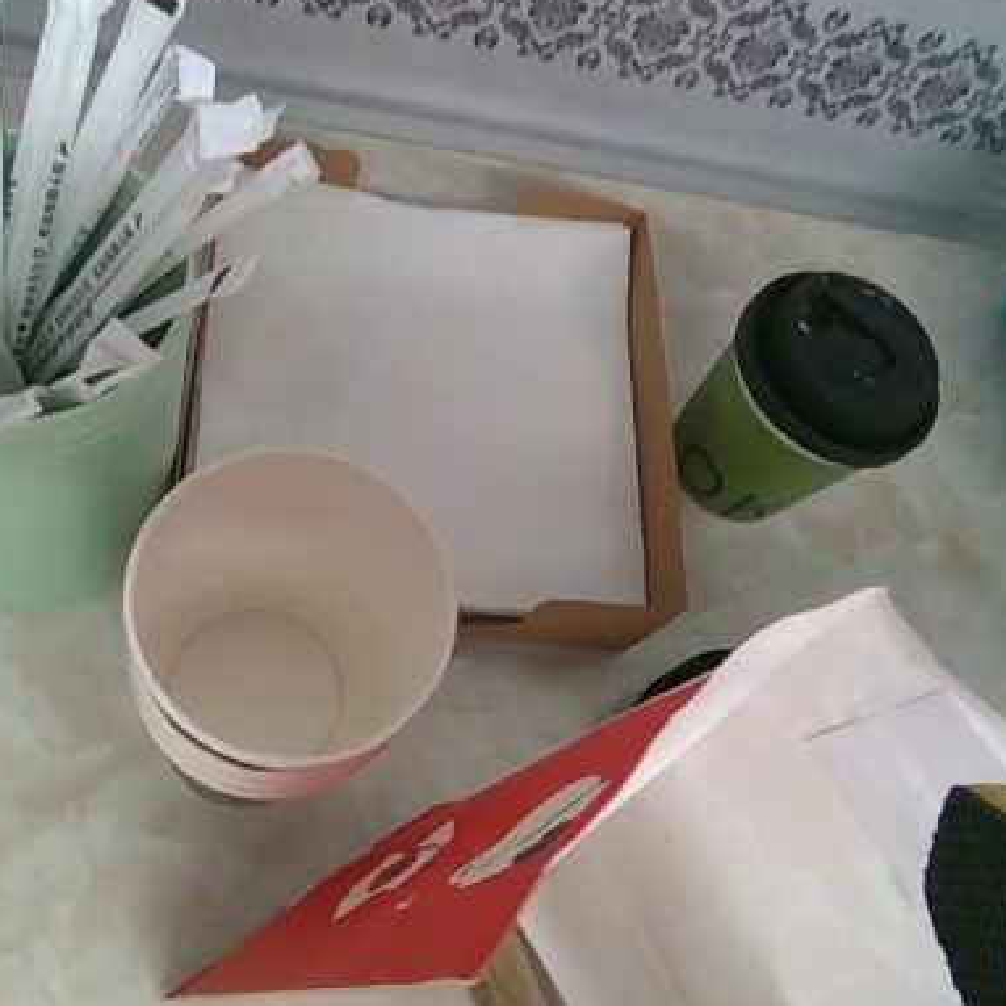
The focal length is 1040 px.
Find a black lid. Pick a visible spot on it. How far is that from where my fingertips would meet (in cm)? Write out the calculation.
Where the fingertips would meet: pixel (424, 829), depth ~ 9.4 cm
Black lid: pixel (833, 353), depth ~ 41.1 cm
Forward = object depth - fingertip depth = 41.1 - 9.4 = 31.7 cm
Right of the fingertips ~ 16.6 cm
Down from the fingertips ~ -7.4 cm
Distance = sqrt(forward**2 + right**2 + down**2) = sqrt(31.7**2 + 16.6**2 + (-7.4)**2) = 36.5 cm
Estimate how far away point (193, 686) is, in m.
0.356
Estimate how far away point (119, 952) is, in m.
0.362
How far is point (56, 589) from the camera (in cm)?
39.3
